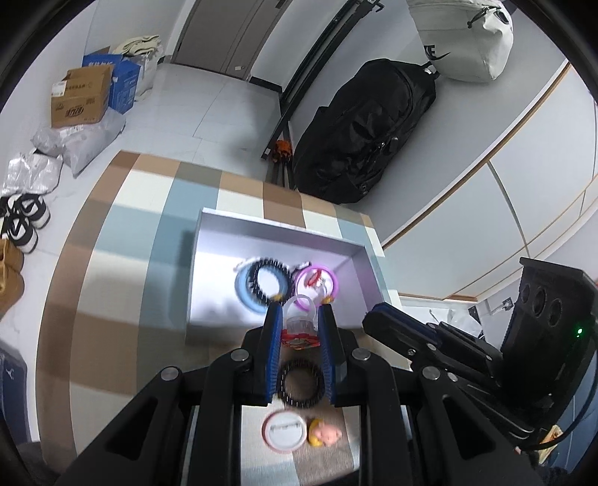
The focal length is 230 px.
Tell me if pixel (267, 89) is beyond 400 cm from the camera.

no

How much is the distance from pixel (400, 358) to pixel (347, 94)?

Straight line: 57.4 cm.

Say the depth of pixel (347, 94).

46.2 cm, roughly.

